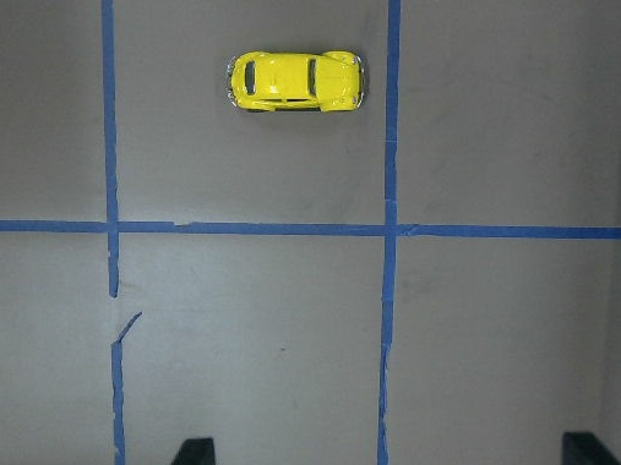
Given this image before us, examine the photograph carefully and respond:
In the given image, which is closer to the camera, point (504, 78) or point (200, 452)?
point (200, 452)

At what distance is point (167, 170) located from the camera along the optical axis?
1.674 ft

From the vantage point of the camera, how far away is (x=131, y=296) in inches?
20.68

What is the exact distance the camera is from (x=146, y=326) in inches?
20.76

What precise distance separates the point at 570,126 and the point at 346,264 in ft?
0.739

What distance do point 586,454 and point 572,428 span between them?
43.2 centimetres

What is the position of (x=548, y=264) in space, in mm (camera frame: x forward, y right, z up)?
(488, 208, -28)

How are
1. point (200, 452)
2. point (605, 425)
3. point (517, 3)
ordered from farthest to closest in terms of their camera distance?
point (605, 425) > point (517, 3) > point (200, 452)

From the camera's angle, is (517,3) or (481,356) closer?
(517,3)

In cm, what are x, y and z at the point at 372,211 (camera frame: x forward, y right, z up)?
(49.7, 5.5, 1.9)

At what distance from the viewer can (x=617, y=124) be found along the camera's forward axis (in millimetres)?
470

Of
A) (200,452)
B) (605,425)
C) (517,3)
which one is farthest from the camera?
(605,425)

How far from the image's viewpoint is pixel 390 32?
48.0 centimetres

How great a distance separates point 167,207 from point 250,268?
0.091 m

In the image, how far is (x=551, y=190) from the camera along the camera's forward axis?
48.1cm

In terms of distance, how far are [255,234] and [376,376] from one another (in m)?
0.169

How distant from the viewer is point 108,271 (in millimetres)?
525

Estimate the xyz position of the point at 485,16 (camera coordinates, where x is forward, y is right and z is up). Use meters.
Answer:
(0.471, 0.146, 0.181)

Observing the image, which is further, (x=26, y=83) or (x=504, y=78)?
(x=26, y=83)

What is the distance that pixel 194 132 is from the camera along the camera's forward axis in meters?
0.505

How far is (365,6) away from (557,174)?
21.7 centimetres

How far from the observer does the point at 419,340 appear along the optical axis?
50.5cm
